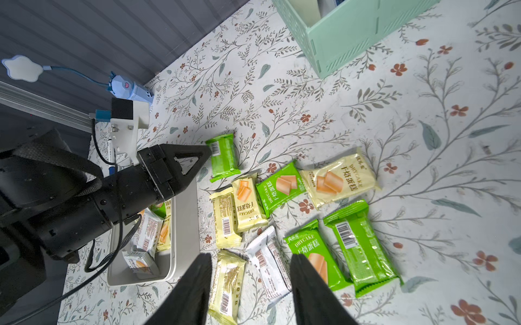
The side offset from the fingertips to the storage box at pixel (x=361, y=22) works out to 13.6 centimetres to the right.
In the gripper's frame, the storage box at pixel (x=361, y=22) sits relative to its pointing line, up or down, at 13.0 centimetres up.
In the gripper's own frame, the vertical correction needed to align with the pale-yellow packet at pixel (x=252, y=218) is 11.3 centimetres down.
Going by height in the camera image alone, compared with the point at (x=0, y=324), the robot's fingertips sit higher.
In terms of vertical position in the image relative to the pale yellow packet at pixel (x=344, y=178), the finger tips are further down.
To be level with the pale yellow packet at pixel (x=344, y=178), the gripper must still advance 13.3 centimetres.
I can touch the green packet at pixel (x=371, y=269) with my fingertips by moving 12.7 centimetres to the right, 9.7 centimetres down and 6.4 centimetres forward.
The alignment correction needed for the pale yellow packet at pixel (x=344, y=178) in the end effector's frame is 11.5 centimetres to the right and 3.5 centimetres down.
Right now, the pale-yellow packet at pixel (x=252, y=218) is 18.8 centimetres from the gripper tips.
